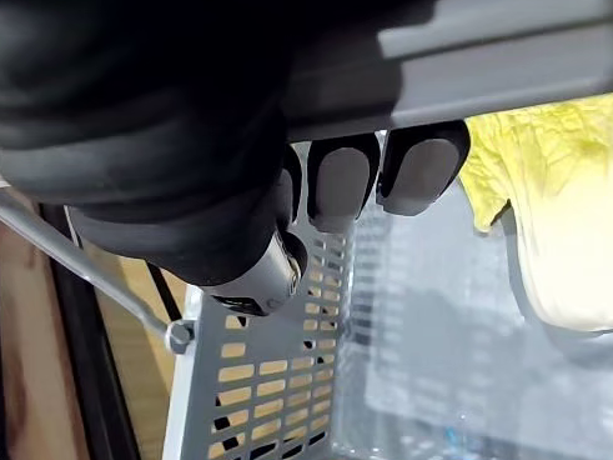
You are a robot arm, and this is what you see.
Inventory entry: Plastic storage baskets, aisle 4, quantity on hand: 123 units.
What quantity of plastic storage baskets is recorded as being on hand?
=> 123 units
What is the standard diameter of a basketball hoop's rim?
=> The standard inside diameter of a basketball rim is 18 inches, or approximately 46 centimeters.
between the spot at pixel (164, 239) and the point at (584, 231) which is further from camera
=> the point at (584, 231)
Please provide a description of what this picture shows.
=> The picture shows a black robotic gripper with gray-padded fingers above a light gray plastic basket with slotted sides, in which a yellow and cream glove-like item lies.
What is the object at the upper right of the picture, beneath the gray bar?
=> It is a yellow and cream item that resembles a work glove.
